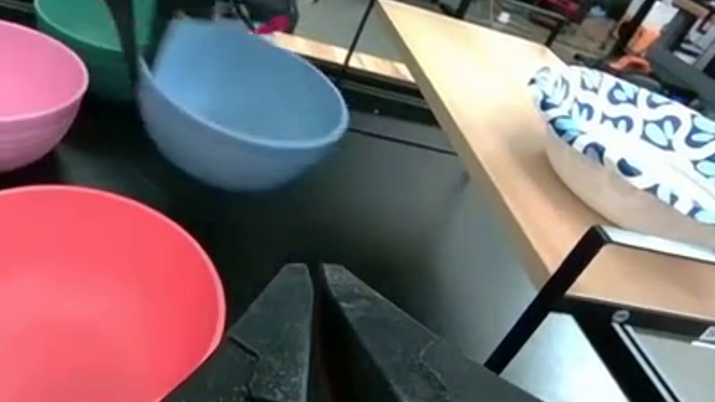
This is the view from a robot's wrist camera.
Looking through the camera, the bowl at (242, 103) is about 47.6 cm away.
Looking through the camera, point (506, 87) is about 48.2 cm away.
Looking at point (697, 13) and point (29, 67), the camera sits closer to point (29, 67).
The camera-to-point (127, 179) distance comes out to 44.6 cm.
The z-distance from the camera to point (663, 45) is 345.2 cm.
